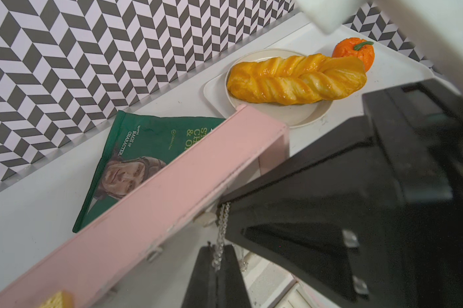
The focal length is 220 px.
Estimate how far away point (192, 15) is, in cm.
40.8
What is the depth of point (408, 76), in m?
0.427
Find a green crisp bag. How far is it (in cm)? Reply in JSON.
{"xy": [147, 141], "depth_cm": 37.8}
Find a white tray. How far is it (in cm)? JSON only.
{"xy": [395, 69], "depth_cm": 43.8}
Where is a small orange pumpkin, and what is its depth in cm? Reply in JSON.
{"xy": [353, 46], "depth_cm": 40.9}
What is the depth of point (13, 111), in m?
0.324
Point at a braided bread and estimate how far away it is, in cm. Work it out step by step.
Position in the image: (294, 80)
Edges: (294, 55), (298, 103)
Apparent size = √((298 - 294)² + (103 - 55)²) = 48 px
Actual size ≈ 8.5 cm
Distance = focal length · actual size / apparent size = 220 · 8.5 / 48 = 39.0 cm
